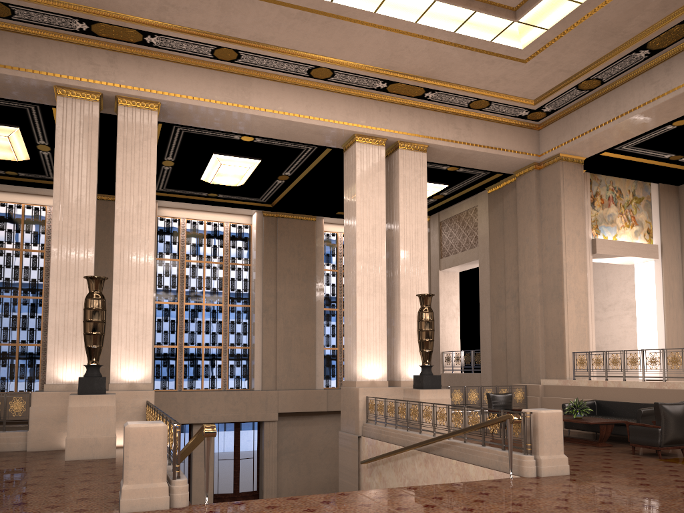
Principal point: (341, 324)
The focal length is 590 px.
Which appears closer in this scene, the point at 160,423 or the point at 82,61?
the point at 160,423

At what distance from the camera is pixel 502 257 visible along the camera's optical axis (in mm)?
15674

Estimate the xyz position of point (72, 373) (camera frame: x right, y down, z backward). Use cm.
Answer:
(-468, 86, -1021)

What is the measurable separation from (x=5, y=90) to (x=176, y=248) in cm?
793

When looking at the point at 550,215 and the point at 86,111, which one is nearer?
the point at 86,111

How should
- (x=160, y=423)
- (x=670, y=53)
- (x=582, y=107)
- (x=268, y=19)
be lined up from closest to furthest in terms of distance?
(x=160, y=423) → (x=268, y=19) → (x=670, y=53) → (x=582, y=107)

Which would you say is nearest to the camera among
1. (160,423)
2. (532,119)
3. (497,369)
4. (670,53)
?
(160,423)

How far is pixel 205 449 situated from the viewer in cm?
584

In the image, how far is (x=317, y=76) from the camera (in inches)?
468

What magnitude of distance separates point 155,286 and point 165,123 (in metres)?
6.90

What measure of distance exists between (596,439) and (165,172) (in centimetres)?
1212

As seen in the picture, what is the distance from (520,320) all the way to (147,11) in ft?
34.3

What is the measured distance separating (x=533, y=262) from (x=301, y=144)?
20.4 feet

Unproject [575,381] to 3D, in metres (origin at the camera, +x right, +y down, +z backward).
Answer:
(5.09, 1.24, -12.82)

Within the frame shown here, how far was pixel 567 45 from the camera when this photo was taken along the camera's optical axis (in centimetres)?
1089

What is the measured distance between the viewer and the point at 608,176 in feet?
50.3

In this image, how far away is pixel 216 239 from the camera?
1872 cm

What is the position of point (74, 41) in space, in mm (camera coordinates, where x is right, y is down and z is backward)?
(-4755, -5018, -10461)

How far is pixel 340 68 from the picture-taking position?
11565 mm

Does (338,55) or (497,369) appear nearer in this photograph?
(338,55)

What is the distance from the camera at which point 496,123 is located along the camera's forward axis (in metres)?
13.8

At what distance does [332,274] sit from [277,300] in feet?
8.07

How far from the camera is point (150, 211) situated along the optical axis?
35.8 ft
